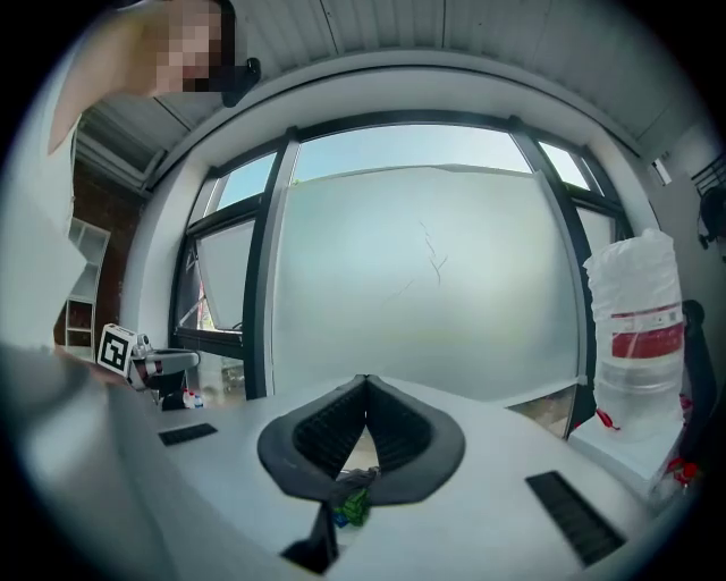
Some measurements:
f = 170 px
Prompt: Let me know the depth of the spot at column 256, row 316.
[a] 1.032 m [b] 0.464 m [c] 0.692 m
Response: c

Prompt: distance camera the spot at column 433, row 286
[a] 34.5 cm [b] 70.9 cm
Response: b

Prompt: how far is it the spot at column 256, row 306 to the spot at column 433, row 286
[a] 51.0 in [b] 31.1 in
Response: b

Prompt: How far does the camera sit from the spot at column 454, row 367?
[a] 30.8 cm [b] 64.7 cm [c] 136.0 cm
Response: b

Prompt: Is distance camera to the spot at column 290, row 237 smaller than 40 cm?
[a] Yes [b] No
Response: b

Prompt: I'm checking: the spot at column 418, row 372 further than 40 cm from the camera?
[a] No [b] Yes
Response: b

